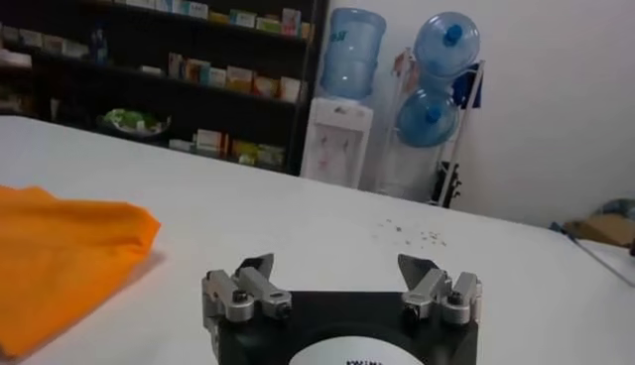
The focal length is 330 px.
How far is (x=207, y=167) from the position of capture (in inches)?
25.39

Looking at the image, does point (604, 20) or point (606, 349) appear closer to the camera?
point (606, 349)

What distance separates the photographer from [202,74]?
72.36 inches

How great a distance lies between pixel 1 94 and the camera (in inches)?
80.11

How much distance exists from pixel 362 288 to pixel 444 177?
154.8 centimetres

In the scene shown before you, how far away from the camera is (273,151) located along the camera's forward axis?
1.876 m

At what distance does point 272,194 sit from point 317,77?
1337 mm

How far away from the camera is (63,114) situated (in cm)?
188.8

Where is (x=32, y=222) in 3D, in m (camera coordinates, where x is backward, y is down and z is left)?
(-0.364, 0.041, 0.323)

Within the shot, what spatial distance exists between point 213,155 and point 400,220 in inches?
58.46

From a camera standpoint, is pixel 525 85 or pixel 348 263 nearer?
pixel 348 263

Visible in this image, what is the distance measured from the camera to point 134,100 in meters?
1.991

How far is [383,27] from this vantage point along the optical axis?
1.492 m

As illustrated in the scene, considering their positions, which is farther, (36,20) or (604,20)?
(36,20)

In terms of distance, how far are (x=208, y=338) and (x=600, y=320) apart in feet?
1.465

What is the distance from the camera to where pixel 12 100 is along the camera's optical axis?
201.6cm

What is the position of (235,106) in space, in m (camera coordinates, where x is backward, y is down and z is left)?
(-1.916, -0.464, 0.500)
